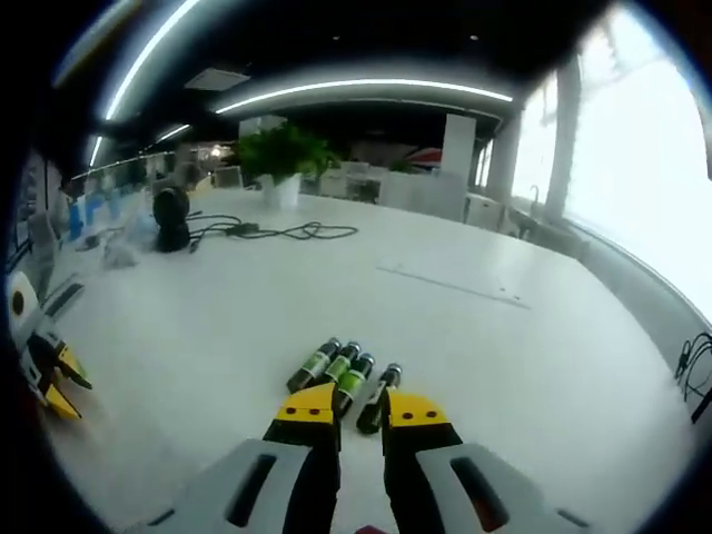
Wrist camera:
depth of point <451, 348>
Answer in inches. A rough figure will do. 9 inches
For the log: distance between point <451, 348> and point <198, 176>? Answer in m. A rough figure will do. 6.06 metres
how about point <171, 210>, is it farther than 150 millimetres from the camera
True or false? True
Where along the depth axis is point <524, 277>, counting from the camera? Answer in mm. 453 millimetres
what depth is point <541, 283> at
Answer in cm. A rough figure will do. 44 centimetres
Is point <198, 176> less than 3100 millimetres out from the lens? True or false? False
